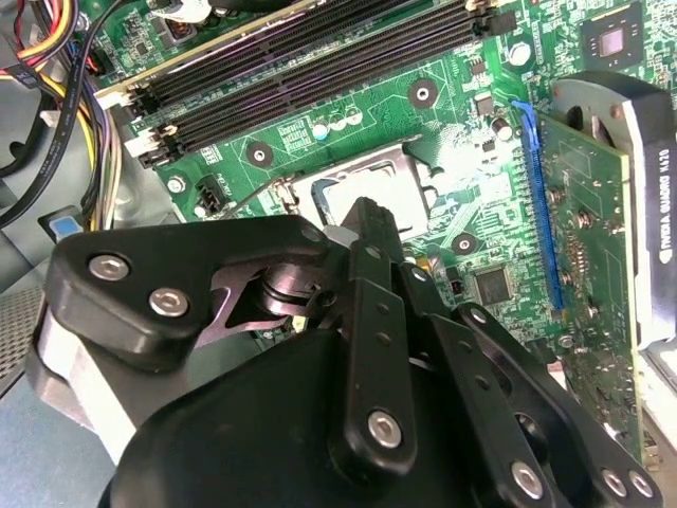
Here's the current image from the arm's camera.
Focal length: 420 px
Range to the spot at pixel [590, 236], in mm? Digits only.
145
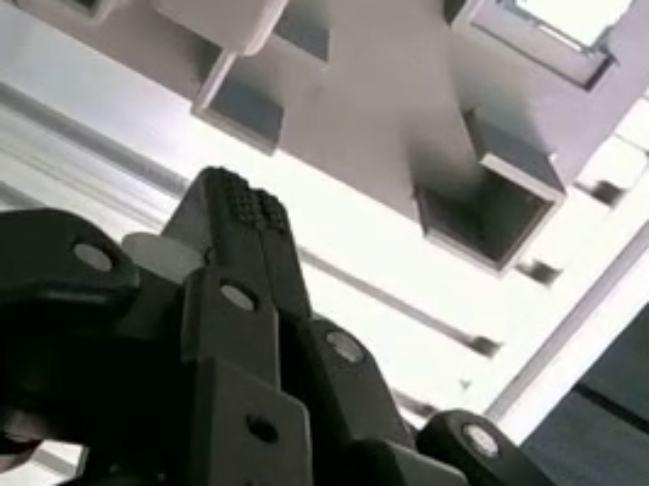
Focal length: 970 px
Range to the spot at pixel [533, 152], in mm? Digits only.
367
